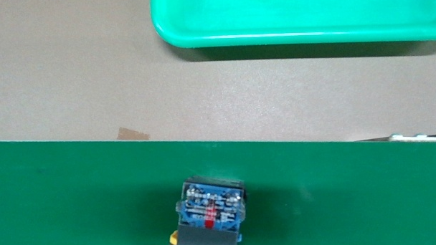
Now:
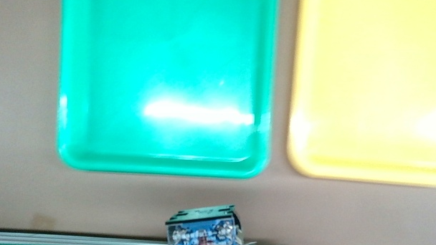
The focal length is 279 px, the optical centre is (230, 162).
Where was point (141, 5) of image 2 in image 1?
out of view
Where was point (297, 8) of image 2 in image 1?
out of view
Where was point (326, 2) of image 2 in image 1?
out of view
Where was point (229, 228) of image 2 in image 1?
moved
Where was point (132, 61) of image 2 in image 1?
out of view
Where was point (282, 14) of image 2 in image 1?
out of view
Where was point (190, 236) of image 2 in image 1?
moved
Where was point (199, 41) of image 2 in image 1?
out of view
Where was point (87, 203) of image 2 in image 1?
[191, 108]
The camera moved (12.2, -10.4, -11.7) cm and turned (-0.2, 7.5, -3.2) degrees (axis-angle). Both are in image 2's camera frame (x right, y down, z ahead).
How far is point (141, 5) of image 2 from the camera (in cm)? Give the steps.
Match in image 1: out of view, so can't triangulate
Depth by eye ≈ 34.8 cm
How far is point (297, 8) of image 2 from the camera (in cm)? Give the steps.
Match in image 1: out of view, so can't triangulate
Depth by eye ≈ 35.6 cm
